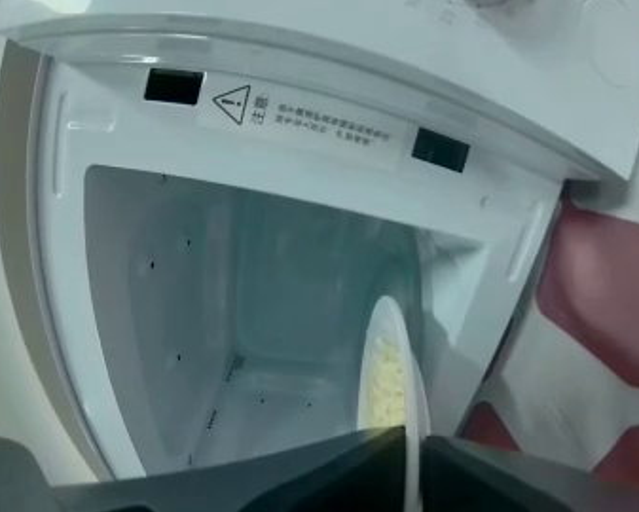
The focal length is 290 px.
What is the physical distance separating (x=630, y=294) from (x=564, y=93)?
8.2 cm

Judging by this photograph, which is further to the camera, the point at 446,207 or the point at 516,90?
the point at 446,207

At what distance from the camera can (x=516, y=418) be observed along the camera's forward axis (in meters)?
0.116

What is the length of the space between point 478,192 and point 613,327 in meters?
0.083

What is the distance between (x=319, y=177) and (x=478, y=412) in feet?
0.570

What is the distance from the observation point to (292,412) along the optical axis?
1.203 ft

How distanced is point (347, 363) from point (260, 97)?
373mm

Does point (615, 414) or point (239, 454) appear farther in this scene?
point (239, 454)

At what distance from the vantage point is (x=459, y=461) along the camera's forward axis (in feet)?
0.228

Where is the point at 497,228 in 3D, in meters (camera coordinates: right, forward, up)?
(0.079, 0.112, 0.014)

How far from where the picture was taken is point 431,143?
0.339 feet

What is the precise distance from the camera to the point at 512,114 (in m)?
0.069

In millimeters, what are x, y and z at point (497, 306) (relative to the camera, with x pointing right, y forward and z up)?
(89, 124, -25)

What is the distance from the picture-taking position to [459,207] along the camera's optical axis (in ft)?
0.361

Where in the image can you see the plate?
(387,368)

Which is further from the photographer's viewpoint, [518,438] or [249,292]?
[249,292]

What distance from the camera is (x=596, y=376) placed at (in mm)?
74

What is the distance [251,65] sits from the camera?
3.51 inches
